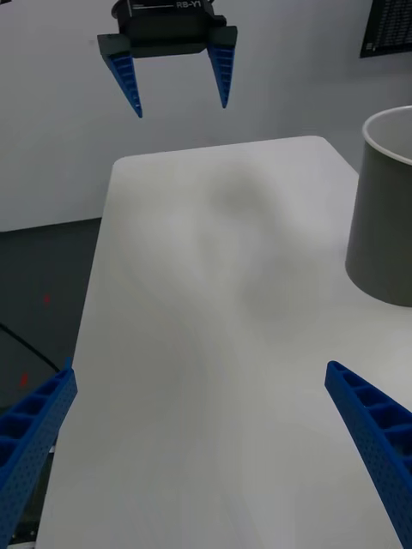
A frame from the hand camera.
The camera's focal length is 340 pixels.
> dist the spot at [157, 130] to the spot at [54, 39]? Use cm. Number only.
56
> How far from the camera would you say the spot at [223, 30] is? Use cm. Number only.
42
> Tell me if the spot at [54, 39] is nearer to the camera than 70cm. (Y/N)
N
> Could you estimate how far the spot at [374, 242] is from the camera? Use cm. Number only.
46
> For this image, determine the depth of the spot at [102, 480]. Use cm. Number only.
36
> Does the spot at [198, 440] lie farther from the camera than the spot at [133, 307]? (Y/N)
N
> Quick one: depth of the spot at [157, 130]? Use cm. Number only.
171
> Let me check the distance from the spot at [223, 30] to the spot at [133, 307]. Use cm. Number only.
40
